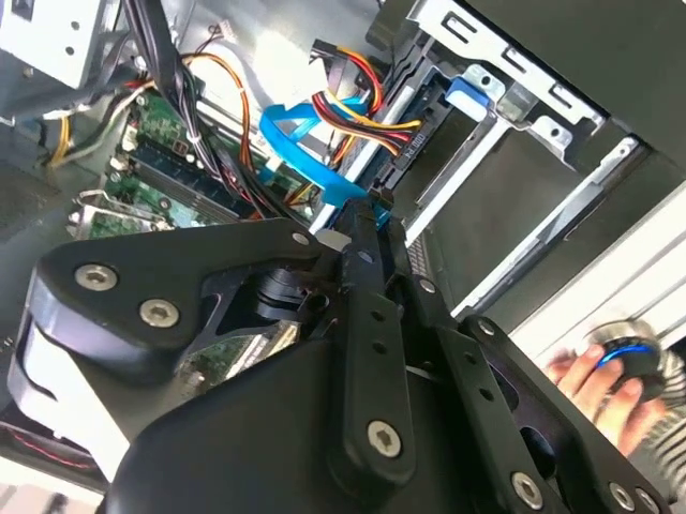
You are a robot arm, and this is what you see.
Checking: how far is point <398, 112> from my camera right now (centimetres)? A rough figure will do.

Roughly 18 centimetres.

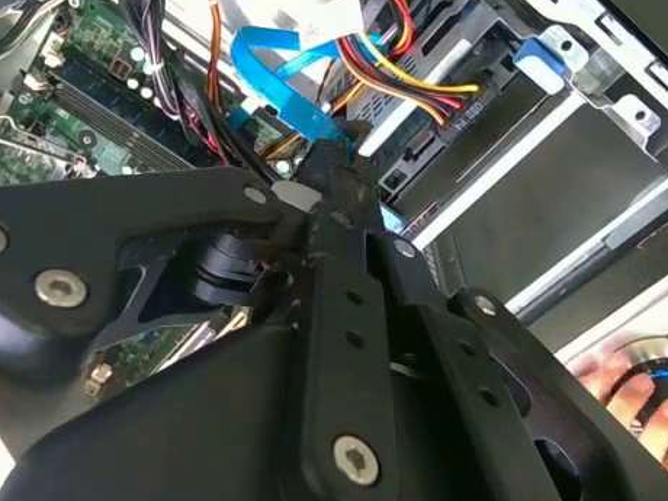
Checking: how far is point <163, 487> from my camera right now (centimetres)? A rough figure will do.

Roughly 6 centimetres.

